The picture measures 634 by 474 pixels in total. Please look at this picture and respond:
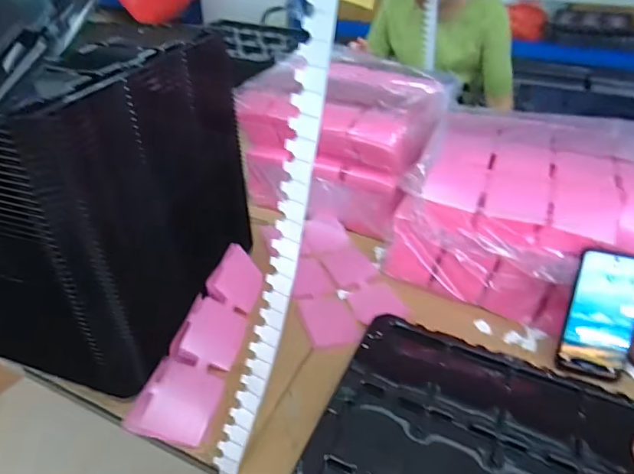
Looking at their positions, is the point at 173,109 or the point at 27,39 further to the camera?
the point at 173,109

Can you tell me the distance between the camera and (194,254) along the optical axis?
0.639 metres

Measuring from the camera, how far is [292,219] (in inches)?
17.20

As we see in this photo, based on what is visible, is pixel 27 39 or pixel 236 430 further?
pixel 236 430

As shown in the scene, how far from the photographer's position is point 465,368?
1.934 ft

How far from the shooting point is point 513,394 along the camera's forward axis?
0.561 metres

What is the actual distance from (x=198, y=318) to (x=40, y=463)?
2.977ft

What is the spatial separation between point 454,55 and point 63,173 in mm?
1250

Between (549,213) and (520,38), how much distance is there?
6.034 feet

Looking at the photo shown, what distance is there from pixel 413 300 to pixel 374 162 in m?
0.237

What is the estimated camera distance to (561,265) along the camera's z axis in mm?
592

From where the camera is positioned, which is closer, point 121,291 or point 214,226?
point 121,291

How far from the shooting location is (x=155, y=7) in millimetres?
2535

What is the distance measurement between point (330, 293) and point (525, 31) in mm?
1890

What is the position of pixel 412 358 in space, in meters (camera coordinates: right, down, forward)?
(0.125, 0.160, 0.603)

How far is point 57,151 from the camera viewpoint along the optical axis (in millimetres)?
403

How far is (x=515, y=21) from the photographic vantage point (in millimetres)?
2033

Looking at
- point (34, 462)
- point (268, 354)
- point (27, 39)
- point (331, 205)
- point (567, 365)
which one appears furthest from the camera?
point (34, 462)

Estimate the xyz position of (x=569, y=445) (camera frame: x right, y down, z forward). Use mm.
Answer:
(274, 226, 499)

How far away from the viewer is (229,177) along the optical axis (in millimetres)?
693

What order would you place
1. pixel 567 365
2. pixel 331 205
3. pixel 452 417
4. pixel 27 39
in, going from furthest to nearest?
pixel 331 205 → pixel 567 365 → pixel 452 417 → pixel 27 39

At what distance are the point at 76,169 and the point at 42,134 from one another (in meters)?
0.047

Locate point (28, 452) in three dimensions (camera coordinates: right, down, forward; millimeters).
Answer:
(-746, 560, 1191)
